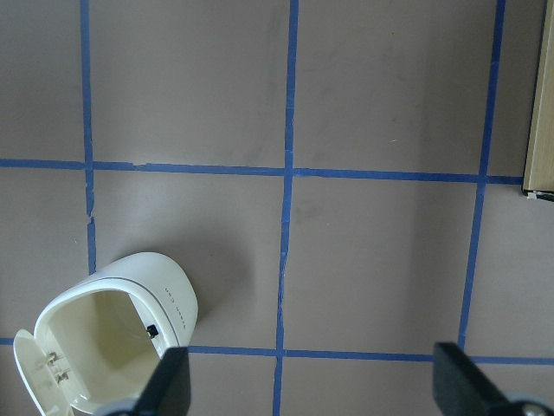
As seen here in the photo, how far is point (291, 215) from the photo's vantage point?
19.57 inches

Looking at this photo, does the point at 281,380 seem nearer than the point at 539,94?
No

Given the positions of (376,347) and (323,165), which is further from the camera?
(376,347)

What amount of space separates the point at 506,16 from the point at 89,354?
607 mm

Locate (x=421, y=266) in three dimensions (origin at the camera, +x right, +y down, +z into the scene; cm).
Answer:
(17.7, 7.7, 50.6)

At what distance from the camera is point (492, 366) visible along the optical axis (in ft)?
1.73

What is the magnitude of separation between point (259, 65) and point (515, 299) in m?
0.43

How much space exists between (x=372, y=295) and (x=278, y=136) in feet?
0.77

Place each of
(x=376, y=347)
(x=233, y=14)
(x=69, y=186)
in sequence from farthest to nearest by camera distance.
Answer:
1. (x=376, y=347)
2. (x=69, y=186)
3. (x=233, y=14)

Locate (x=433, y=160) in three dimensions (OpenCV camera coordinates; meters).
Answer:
(0.182, -0.054, 0.483)

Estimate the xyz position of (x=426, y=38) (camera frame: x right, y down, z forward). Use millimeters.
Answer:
(166, -192, 459)

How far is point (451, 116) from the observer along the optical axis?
1.555 feet

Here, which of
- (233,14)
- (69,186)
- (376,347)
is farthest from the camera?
(376,347)

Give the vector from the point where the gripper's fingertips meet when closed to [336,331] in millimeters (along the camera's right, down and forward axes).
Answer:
(60, 105, 363)

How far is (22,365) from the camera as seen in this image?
353 millimetres

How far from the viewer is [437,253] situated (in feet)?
1.65

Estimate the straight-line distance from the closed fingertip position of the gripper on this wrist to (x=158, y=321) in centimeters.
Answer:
25.7

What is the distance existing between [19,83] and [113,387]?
368 mm

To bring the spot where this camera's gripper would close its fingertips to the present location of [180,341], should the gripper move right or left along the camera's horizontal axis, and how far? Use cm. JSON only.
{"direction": "left", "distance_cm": 11.4}

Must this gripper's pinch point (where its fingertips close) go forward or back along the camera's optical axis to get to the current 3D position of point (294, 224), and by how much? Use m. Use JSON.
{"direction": "forward", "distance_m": 0.339}

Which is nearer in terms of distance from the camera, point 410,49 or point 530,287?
point 410,49

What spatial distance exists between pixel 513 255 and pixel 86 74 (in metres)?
0.57

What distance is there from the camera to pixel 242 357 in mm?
530

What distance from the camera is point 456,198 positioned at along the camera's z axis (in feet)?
1.61

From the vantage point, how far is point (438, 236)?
0.50m

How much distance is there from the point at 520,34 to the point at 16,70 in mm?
588

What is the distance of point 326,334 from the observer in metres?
0.52
